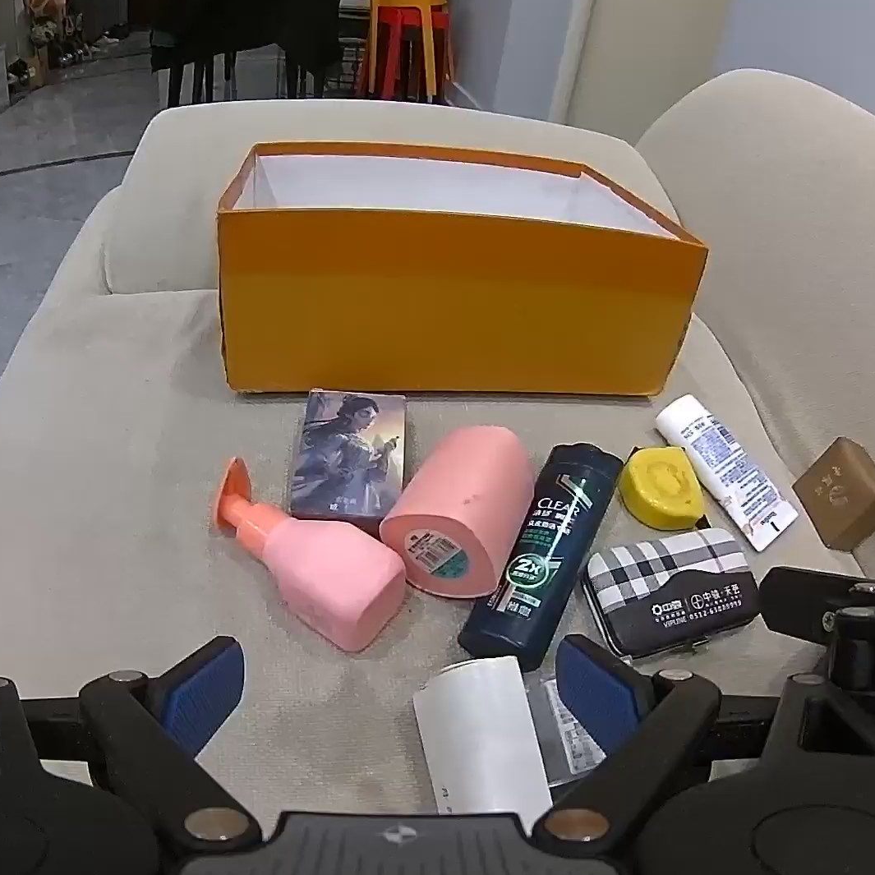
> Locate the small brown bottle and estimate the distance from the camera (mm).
can't see any small brown bottle
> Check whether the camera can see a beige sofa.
yep
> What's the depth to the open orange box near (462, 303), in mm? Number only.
322
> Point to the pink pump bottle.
(315, 566)
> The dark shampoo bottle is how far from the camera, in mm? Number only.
276
